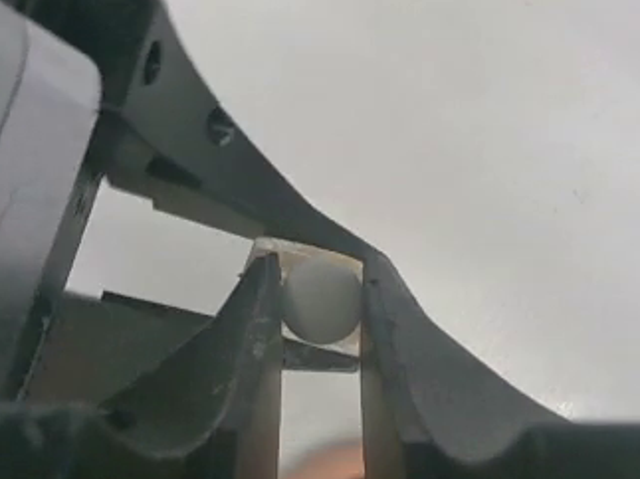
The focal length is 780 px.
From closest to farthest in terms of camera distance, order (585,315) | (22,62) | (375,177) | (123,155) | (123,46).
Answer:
(22,62) < (123,46) < (123,155) < (585,315) < (375,177)

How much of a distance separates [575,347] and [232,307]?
0.328 meters

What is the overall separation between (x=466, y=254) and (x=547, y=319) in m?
0.054

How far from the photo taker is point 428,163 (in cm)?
43.4

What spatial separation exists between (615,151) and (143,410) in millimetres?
394

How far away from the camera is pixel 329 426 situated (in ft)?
1.352

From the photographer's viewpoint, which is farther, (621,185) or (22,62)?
(621,185)

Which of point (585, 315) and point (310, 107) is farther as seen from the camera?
point (310, 107)

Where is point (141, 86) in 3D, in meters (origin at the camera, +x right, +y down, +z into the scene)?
(-0.029, -0.025, 0.126)

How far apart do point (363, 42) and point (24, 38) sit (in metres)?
0.404

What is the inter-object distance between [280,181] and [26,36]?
0.114 meters

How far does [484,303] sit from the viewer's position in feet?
1.362

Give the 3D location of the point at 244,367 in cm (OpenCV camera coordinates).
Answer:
(-0.9, 1.5, 9.3)

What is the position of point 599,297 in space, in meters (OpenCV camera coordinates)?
(0.148, 0.030, 0.409)

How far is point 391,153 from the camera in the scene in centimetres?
43.8

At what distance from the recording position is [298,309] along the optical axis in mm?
149

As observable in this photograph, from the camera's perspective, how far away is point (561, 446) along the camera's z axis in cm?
3.4

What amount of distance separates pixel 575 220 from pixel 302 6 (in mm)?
204

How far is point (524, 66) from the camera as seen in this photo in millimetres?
439

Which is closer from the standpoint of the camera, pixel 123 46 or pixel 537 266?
pixel 123 46

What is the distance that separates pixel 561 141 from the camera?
42.7 cm

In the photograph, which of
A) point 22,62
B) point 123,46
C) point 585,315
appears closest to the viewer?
point 22,62

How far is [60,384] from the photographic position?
12.0 cm
